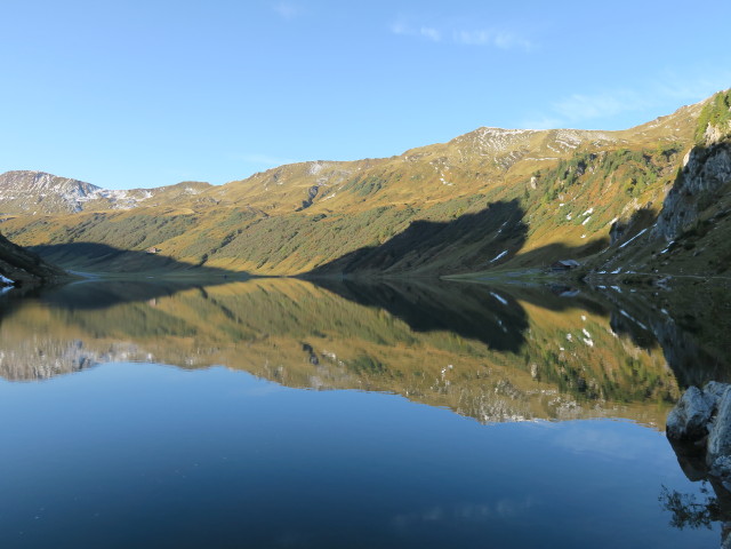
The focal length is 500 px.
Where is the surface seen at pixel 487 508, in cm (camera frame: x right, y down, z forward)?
(396, 760, 1617)

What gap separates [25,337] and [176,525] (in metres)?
49.9

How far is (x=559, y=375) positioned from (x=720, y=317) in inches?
1014

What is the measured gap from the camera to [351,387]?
3484cm

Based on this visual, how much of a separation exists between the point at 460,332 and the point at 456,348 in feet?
33.9

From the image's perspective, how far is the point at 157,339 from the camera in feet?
195

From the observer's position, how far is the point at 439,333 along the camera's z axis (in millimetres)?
58375

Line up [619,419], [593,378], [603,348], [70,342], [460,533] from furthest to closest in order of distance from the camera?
[70,342] → [603,348] → [593,378] → [619,419] → [460,533]

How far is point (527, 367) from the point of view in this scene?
39062 mm

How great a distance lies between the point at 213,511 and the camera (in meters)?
15.6

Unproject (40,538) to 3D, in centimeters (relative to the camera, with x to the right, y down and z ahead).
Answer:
(-930, 753, 1422)

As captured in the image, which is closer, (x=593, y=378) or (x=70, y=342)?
(x=593, y=378)

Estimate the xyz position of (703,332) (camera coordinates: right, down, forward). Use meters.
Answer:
(29.88, 5.11, 44.00)

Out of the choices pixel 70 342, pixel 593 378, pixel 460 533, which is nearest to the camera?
pixel 460 533

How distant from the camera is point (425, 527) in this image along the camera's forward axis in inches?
584

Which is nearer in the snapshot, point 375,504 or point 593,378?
point 375,504

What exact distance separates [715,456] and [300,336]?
151 ft

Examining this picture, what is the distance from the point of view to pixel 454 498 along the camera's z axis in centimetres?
1681

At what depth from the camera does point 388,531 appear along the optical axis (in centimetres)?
1455

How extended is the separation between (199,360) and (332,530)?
35.2 m

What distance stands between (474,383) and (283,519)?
21.9m

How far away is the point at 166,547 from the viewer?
13.6 metres
